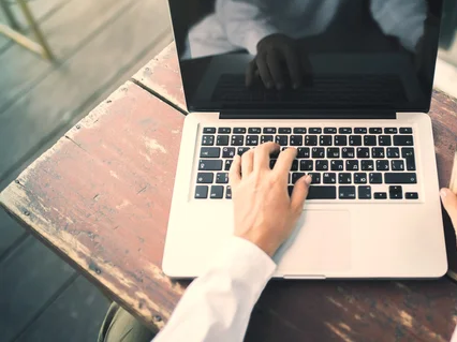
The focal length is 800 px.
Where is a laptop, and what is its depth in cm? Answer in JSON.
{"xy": [312, 108], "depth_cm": 101.4}
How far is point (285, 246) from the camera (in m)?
0.92
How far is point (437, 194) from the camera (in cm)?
95.5
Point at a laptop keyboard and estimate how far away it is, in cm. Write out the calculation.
Position in the image: (319, 159)
Endpoints: (198, 157), (415, 165)
Apparent size = sqrt((415 - 198)^2 + (165 - 157)^2) = 217 px
Physical size: about 26.5 cm
Depth = focal length * physical size / apparent size = 800 * 26.5 / 217 = 97.7 cm
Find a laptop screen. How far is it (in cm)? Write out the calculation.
Position in the image: (307, 33)
Endpoints: (174, 33), (438, 35)
Apparent size = sqrt((438 - 174)^2 + (35 - 33)^2) = 264 px
Physical size: about 31.0 cm
Depth = focal length * physical size / apparent size = 800 * 31.0 / 264 = 93.9 cm
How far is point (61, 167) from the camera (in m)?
1.02
